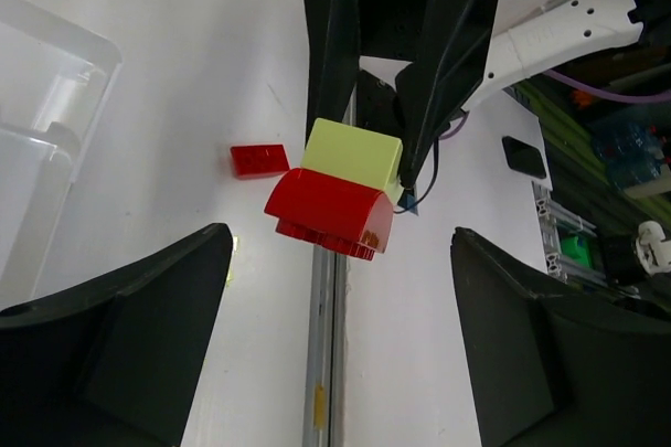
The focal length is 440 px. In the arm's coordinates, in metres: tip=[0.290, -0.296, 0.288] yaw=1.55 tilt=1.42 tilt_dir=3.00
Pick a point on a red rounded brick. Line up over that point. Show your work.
Red rounded brick: at (332, 211)
Going straight down, the gripper lands at: (335, 236)
Offset right in the image ≈ -0.011 m
Offset up in the image ≈ 0.002 m
Image right, in the arm's axes = (cos(yaw), sin(yaw)) = (cos(1.55), sin(1.55)) = (0.021, 1.000)
Image up, in the arm's axes = (-sin(yaw), cos(yaw)) = (-1.000, 0.021)
Move = offset right · image right + offset up · image up = -0.011 · (0.021, 1.000) + 0.002 · (-1.000, 0.021) = (-0.002, -0.011) m
Goal = tip + move = (0.290, -0.296) + (-0.002, -0.011) = (0.288, -0.307) m
Length of the move = √((-0.002)² + (-0.011)²) = 0.011 m
Lined up before moving (within 0.02 m)? 0.011 < 0.02, so yes
